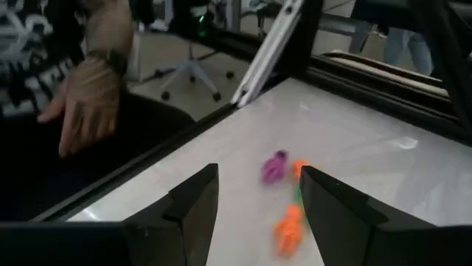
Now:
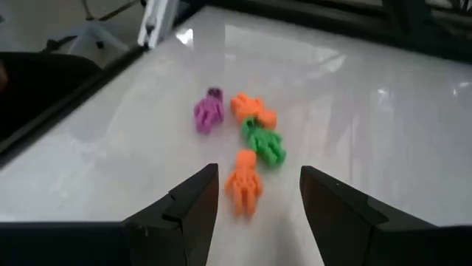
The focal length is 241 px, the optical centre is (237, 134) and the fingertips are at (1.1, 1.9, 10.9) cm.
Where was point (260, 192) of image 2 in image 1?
[301, 241]
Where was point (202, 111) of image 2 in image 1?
[269, 167]
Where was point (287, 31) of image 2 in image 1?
[357, 110]
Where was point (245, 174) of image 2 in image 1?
[292, 225]
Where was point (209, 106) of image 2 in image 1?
[276, 164]
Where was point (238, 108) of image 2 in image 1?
[295, 171]
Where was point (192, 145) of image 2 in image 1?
[255, 196]
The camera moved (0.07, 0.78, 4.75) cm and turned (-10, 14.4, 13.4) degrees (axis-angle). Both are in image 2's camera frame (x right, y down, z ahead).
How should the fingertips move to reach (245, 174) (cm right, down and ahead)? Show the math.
Match in image 1: (292, 225)
Lens distortion: small
With the camera's turn undone = (292, 225) rotated by (10, -14.4, -13.4) degrees = (243, 170)
Disparity in y = 170 - 174 = -4 px, too small to triangulate
Depth ≈ 13.2 cm
Right of the camera = (x - centre x) × depth / focal length = (245 - 237) × 13.2 / 241 = 0.4 cm
Down from the camera = (y - centre y) × depth / focal length = (174 - 134) × 13.2 / 241 = 2.2 cm
Offset = (right, down, depth) - fingertips = (0.4, 2.2, 13.2) - (1.1, 1.9, 10.9) = (-0.7, 0.3, 2.3) cm
Between the fingers? no
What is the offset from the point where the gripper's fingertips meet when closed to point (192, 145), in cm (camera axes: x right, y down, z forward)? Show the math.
Match in image 1: (255, 196)
Lens distortion: small
With the camera's turn undone = (255, 196) rotated by (10, -14.4, -13.4) degrees = (204, 154)
Disparity in x = 204 - 192 = 12 px
Pixels from centre = 204 - 237 = -33 px
Depth = (focal length × move right - pixels from centre × move ahead) / disparity = (241 × 0.07 - (-33) × 4.75) / 12 = (16.87 - (-156.75)) / 12 = 173.62 / 12 = 14.5 cm
Right of the camera = (x - centre x) × depth / focal length = (192 - 237) × 14.5 / 241 = -2.7 cm
Down from the camera = (y - centre y) × depth / focal length = (145 - 134) × 14.5 / 241 = 0.7 cm
Offset = (right, down, depth) - fingertips = (-2.7, 0.7, 14.5) - (1.1, 1.9, 10.9) = (-3.8, -1.2, 3.6) cm
Between the fingers? no
